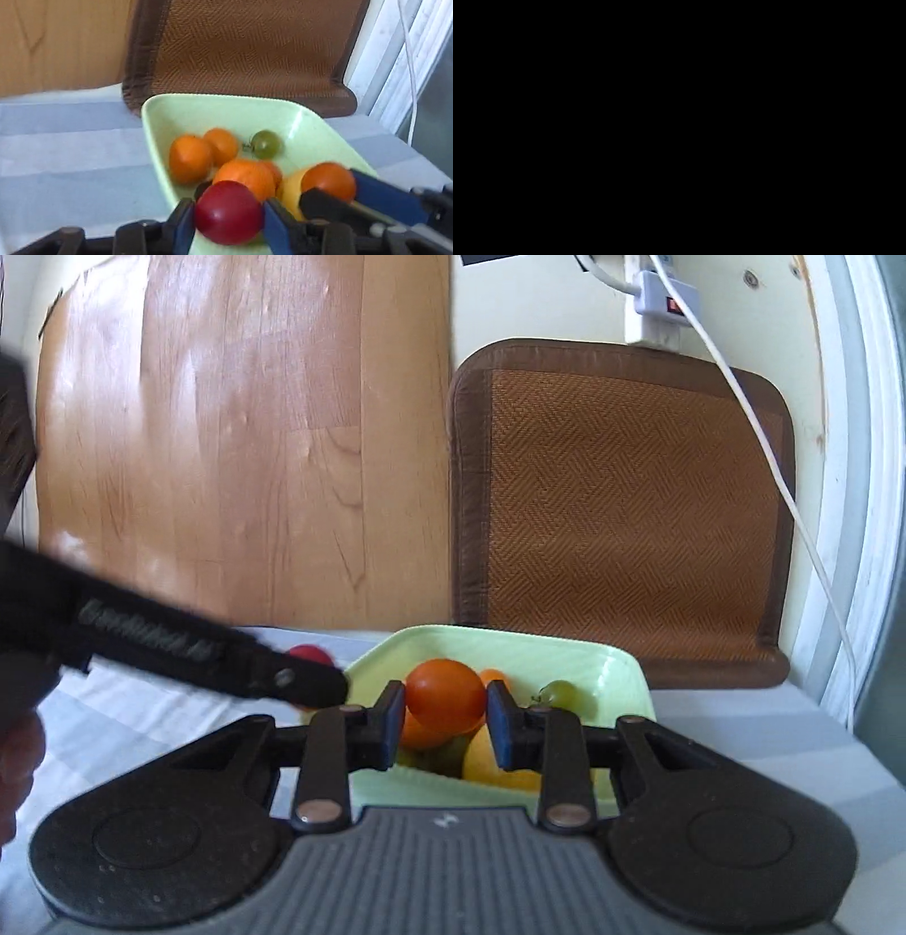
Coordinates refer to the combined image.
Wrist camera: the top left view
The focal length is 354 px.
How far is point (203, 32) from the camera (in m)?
0.392
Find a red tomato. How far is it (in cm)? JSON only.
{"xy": [229, 213], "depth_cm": 13.9}
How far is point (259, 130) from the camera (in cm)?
34.2
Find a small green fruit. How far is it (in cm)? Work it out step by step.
Position in the image: (266, 143)
Opposite edges: (257, 132), (275, 157)
Apparent size = sqrt((275 - 257)^2 + (157 - 132)^2) = 31 px
Physical size ≈ 2.9 cm
Depth = focal length * physical size / apparent size = 354 * 2.9 / 31 = 33.1 cm
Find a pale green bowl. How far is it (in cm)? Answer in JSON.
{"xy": [174, 111], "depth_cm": 30.1}
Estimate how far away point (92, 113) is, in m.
0.344
